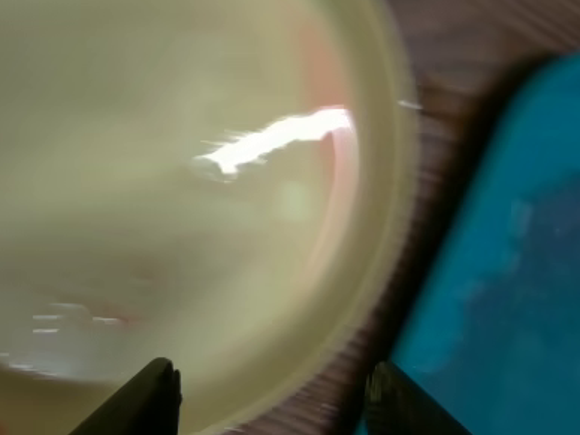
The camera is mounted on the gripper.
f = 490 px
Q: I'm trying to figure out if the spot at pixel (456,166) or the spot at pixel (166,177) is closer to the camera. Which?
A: spot at pixel (166,177)
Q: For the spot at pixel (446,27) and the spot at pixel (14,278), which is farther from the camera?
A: spot at pixel (446,27)
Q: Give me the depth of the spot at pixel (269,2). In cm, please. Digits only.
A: 16.3
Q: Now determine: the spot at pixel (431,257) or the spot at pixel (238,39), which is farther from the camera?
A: spot at pixel (431,257)
